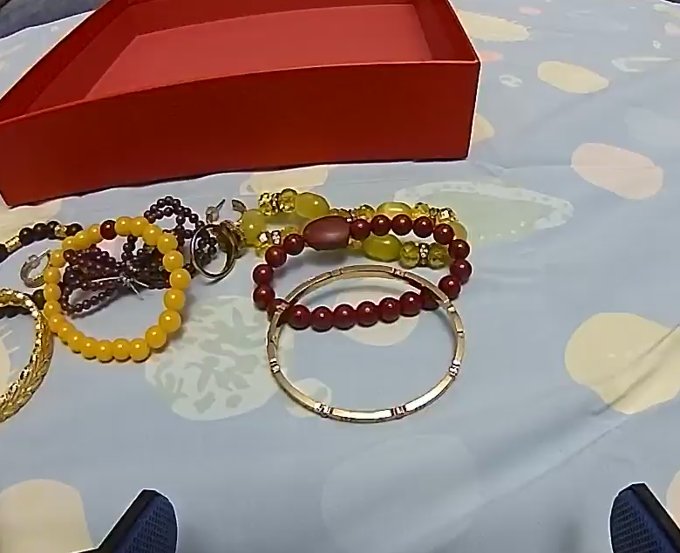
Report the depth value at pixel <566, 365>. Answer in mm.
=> 160 mm.
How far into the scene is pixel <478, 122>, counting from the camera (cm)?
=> 26.4 cm.
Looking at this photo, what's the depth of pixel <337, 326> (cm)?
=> 17.9 cm.
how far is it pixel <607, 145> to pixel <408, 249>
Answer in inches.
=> 5.4 in.
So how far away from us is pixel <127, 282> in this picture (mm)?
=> 194 mm.
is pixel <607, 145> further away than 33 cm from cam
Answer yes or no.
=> No.
